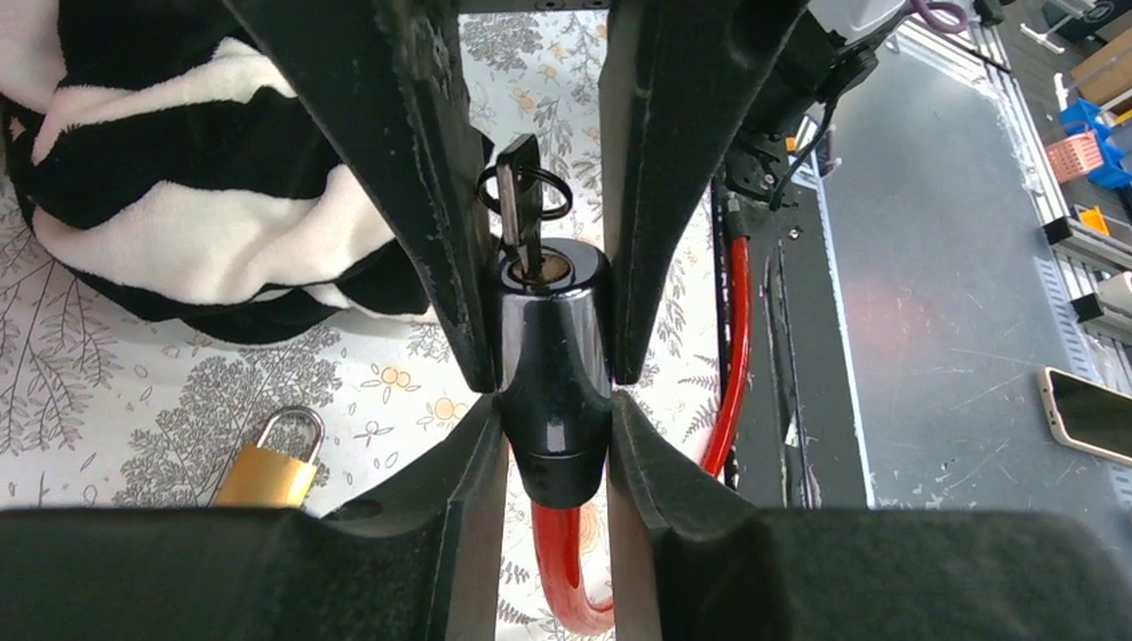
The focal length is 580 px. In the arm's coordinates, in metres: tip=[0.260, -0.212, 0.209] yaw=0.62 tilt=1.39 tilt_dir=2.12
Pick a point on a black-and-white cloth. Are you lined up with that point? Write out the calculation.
Black-and-white cloth: pixel (194, 200)
Where the gripper would land if lowered straight down: (560, 398)
Gap right in the picture ≈ -0.131 m
Gap up in the picture ≈ 0.109 m
Picture right, in the arm's axes = (cos(yaw), sin(yaw)) = (cos(0.62), sin(0.62)) = (0.814, 0.581)
Picture up, in the arm's axes = (-sin(yaw), cos(yaw)) = (-0.581, 0.814)
Move = gap right · picture right + gap up · picture up = -0.131 · (0.814, 0.581) + 0.109 · (-0.581, 0.814) = (-0.170, 0.013) m
Target = tip + move = (0.260, -0.212) + (-0.170, 0.013) = (0.090, -0.199) m
Length of the move = √((-0.170)² + 0.013²) = 0.170 m
Lined up (within 0.02 m)? 0.170 ≥ 0.02, so no
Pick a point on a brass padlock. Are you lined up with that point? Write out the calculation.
Brass padlock: pixel (268, 481)
Where the gripper would land if lowered straight down: (560, 398)
Gap right in the picture ≈ -0.085 m
Gap up in the picture ≈ 0.012 m (measured in the arm's xy plane; from this camera angle, the point appears below the landing spot)
Picture right, in the arm's axes = (cos(yaw), sin(yaw)) = (cos(0.62), sin(0.62)) = (0.814, 0.581)
Picture up, in the arm's axes = (-sin(yaw), cos(yaw)) = (-0.581, 0.814)
Move = gap right · picture right + gap up · picture up = -0.085 · (0.814, 0.581) + 0.012 · (-0.581, 0.814) = (-0.076, -0.040) m
Target = tip + move = (0.260, -0.212) + (-0.076, -0.040) = (0.184, -0.252) m
Length of the move = √((-0.076)² + (-0.040)²) = 0.086 m
Lined up (within 0.02 m)? 0.086 ≥ 0.02, so no
